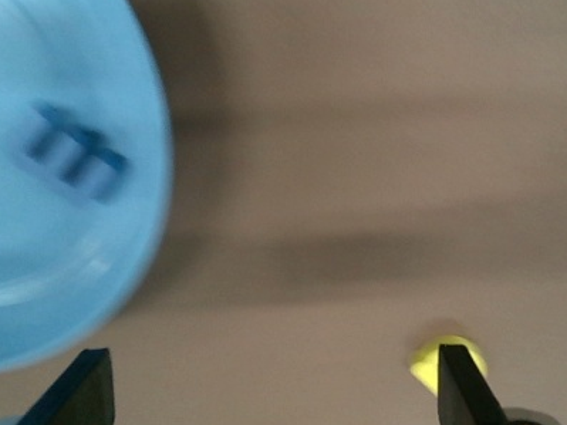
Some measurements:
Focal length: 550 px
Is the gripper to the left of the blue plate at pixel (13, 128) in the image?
no
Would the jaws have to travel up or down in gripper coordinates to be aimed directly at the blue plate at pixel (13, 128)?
It's up in the gripper's frame.
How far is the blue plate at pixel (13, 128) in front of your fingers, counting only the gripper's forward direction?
Around 3.6 cm to go.
